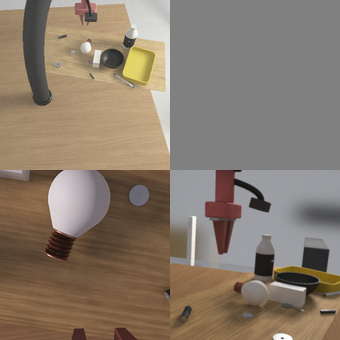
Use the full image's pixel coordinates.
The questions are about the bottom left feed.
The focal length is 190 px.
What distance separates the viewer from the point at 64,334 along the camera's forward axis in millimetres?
242

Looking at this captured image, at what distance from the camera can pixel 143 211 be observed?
0.223 meters

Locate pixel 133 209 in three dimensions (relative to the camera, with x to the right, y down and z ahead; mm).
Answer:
(54, -51, 221)

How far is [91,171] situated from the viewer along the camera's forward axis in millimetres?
161

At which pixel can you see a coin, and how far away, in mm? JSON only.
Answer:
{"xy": [139, 195], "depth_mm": 216}

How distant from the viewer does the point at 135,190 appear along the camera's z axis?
214 mm

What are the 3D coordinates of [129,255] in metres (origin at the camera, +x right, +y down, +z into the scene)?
(0.051, 0.000, 0.231)

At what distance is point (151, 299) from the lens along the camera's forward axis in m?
0.247

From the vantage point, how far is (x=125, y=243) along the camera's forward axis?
22.7cm

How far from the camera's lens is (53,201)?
16.3 centimetres

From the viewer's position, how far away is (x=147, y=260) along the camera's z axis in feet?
0.773

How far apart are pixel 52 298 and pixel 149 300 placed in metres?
0.120

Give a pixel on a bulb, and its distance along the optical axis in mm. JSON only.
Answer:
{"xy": [75, 208], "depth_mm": 157}

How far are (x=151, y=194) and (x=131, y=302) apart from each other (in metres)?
0.129

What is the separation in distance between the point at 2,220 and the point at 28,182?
4.9 centimetres

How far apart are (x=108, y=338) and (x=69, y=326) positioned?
0.053m
